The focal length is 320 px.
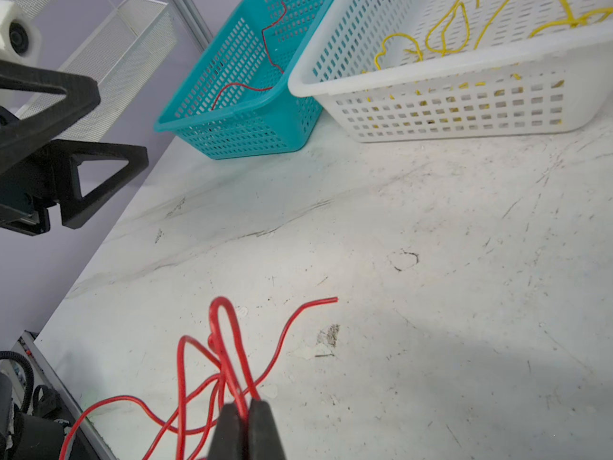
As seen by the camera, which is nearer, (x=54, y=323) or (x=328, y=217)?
(x=328, y=217)

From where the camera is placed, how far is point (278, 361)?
28.4 centimetres

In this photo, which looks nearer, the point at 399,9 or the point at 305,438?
the point at 305,438

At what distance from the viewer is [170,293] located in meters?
0.394

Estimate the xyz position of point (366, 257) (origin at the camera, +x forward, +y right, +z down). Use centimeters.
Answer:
(31.1, 5.1, 2.4)

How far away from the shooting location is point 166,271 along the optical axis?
0.423 metres

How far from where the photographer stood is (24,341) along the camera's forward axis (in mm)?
485

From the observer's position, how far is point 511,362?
8.97 inches

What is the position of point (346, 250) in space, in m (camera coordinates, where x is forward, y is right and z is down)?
(0.323, 0.035, 0.019)

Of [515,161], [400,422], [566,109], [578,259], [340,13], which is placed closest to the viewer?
[400,422]

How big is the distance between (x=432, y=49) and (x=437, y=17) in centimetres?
6.4

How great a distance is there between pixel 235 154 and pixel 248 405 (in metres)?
0.448

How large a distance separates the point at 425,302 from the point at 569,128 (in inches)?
6.59

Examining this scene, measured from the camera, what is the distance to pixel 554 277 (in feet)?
0.810

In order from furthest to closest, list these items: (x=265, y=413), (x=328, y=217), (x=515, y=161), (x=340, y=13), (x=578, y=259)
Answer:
(x=340, y=13) → (x=328, y=217) → (x=515, y=161) → (x=578, y=259) → (x=265, y=413)

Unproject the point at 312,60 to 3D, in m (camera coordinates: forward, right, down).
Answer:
(0.355, 0.003, -0.170)

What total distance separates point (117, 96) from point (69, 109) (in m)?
0.417

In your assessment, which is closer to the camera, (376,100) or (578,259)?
(578,259)

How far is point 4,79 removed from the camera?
13.4 centimetres

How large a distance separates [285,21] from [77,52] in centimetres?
38.8

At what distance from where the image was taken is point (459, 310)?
0.256 metres

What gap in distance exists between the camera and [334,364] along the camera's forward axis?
0.870 ft

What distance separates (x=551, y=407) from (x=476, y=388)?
0.034 metres
